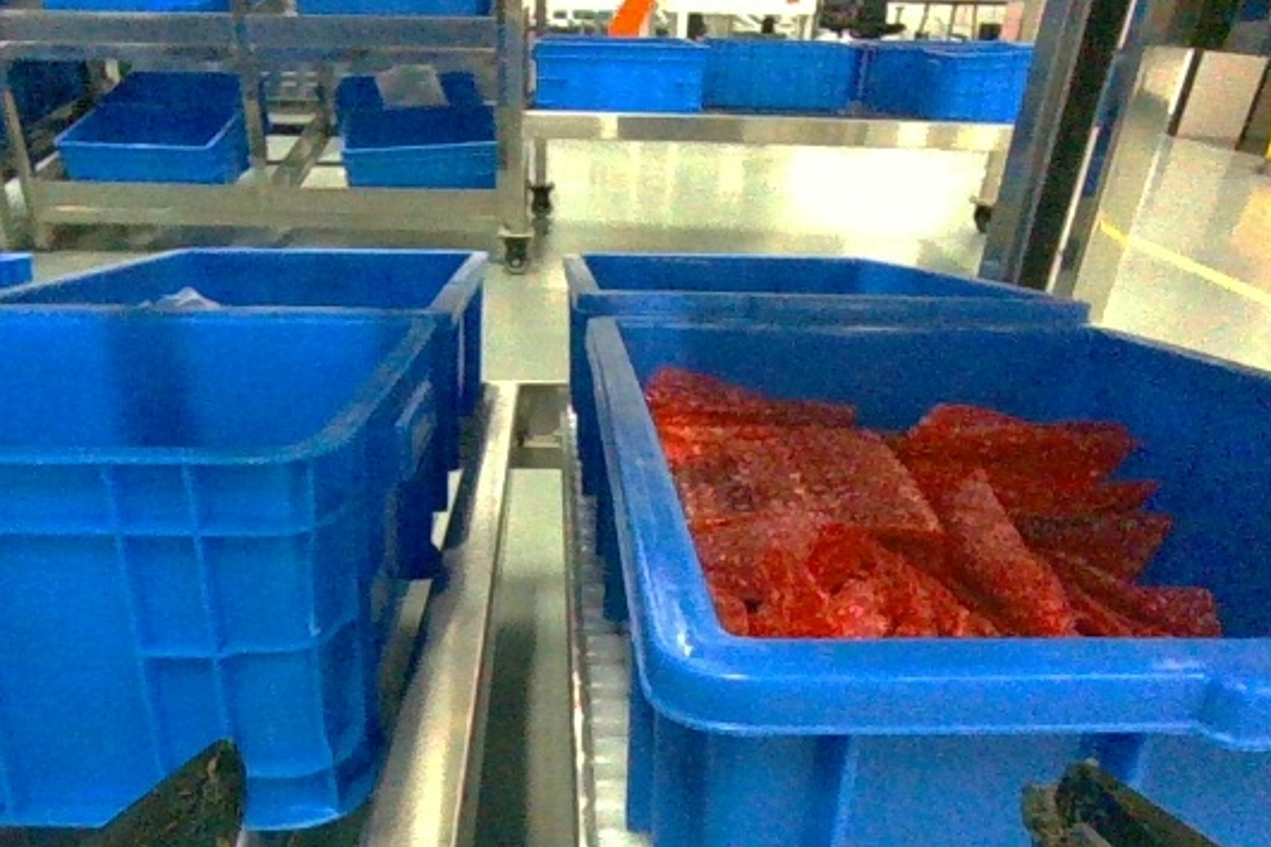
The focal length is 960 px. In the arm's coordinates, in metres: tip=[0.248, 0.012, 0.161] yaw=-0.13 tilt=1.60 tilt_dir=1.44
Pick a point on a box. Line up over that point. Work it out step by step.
Box: at (70, 565)
Where the gripper would land: below the picture
Offset right in the picture: about -0.180 m
Offset up in the picture: about 0.218 m
Picture right, in the arm's axes = (cos(yaw), sin(yaw)) = (cos(-0.13), sin(-0.13)) = (0.992, -0.130)
Picture up, in the arm's axes = (-sin(yaw), cos(yaw)) = (0.130, 0.992)
Move = offset right * picture right + offset up * picture up = -0.180 * (0.992, -0.130) + 0.218 * (0.130, 0.992) = (-0.150, 0.240) m
Goal = tip + move = (0.248, 0.012) + (-0.150, 0.240) = (0.098, 0.252) m
Distance to move = sqrt((-0.150)^2 + 0.240^2) = 0.283 m
Lined up before the move (within 0.02 m)? 0.283 >= 0.02, so no
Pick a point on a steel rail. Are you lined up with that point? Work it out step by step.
Steel rail: at (453, 757)
Where the gripper would land: below the picture
Offset right in the picture: about -0.050 m
Offset up in the picture: about 0.248 m
Picture right, in the arm's axes = (cos(yaw), sin(yaw)) = (cos(-0.13), sin(-0.13)) = (0.992, -0.130)
Picture up, in the arm's axes = (-sin(yaw), cos(yaw)) = (0.130, 0.992)
Move = offset right * picture right + offset up * picture up = -0.050 * (0.992, -0.130) + 0.248 * (0.130, 0.992) = (-0.017, 0.253) m
Goal = tip + move = (0.248, 0.012) + (-0.017, 0.253) = (0.231, 0.265) m
Distance to move = sqrt((-0.017)^2 + 0.253^2) = 0.254 m
Lined up (within 0.02 m)? 0.254 >= 0.02, so no
